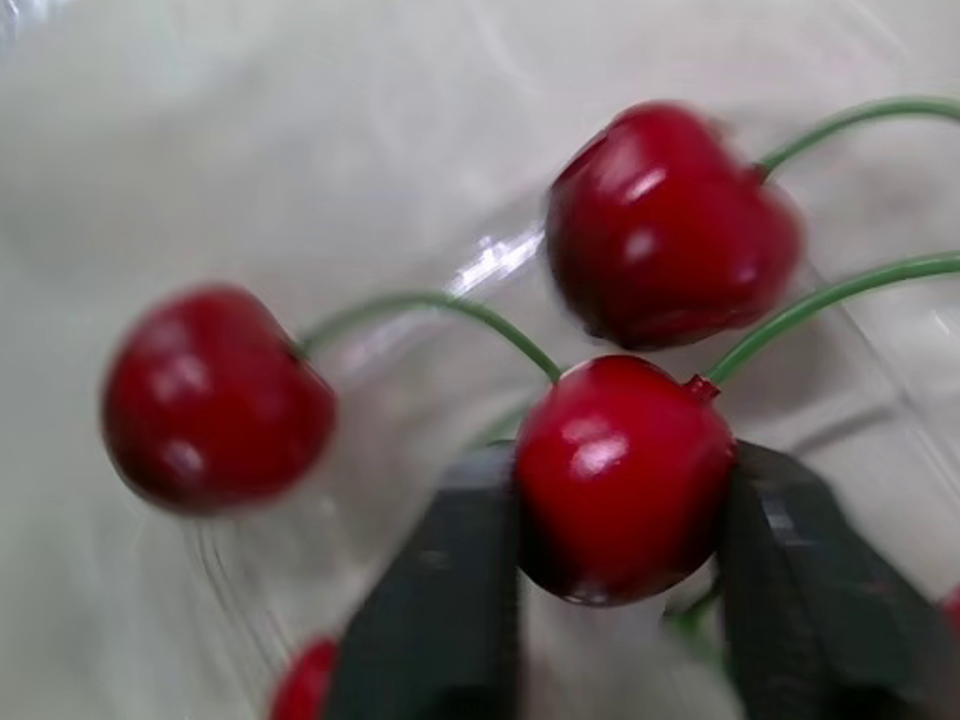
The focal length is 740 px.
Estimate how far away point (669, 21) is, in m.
0.115
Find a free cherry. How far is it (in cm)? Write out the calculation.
Location: (671, 249)
Edges: (578, 156), (745, 323)
Apparent size = sqrt((745 - 578)^2 + (323 - 156)^2) = 236 px
True size ≈ 3.1 cm
Distance = focal length * true size / apparent size = 740 * 3.1 / 236 = 9.7 cm
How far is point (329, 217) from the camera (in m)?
0.124
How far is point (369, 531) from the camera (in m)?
0.119
